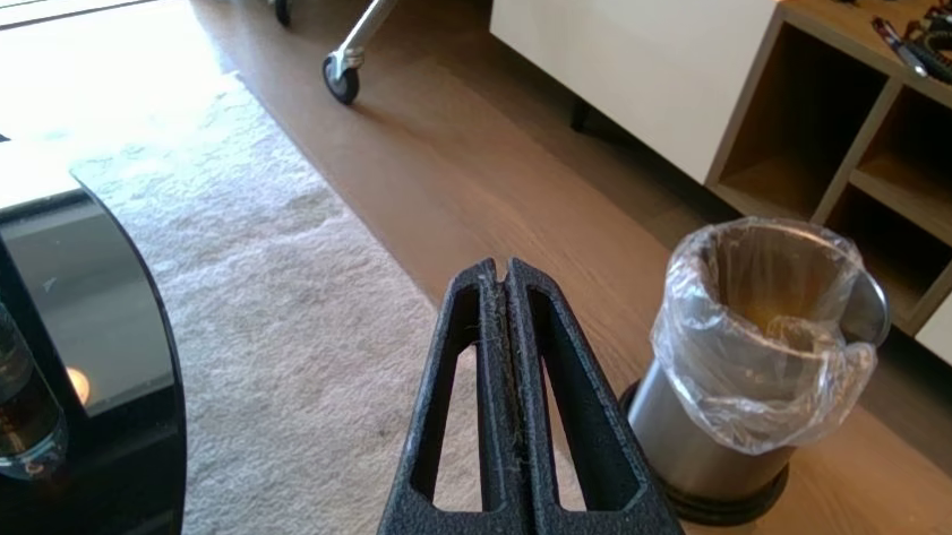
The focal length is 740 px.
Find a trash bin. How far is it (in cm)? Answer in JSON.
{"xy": [786, 351], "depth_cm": 67.1}
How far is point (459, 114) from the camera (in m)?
1.468
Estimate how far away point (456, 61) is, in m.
1.609
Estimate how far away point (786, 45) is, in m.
0.989
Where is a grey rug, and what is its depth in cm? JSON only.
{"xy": [303, 317], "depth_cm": 107.5}
